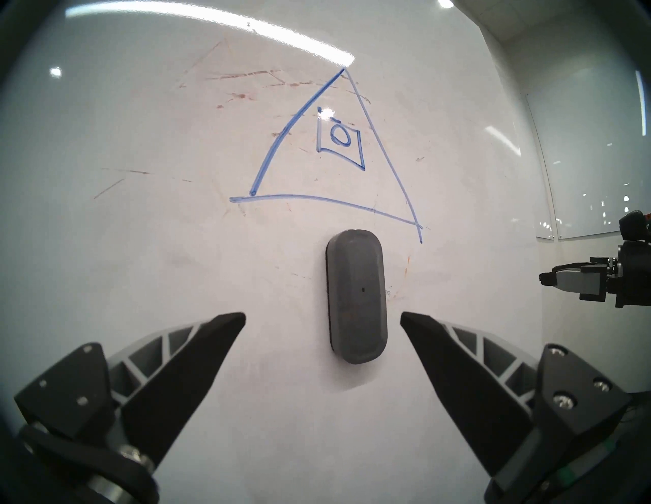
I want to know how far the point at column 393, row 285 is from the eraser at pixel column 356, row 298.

The distance is about 7.7 cm.

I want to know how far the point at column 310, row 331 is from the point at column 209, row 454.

The distance is about 12.9 cm.

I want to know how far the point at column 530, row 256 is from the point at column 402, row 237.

The distance is about 42.4 cm.

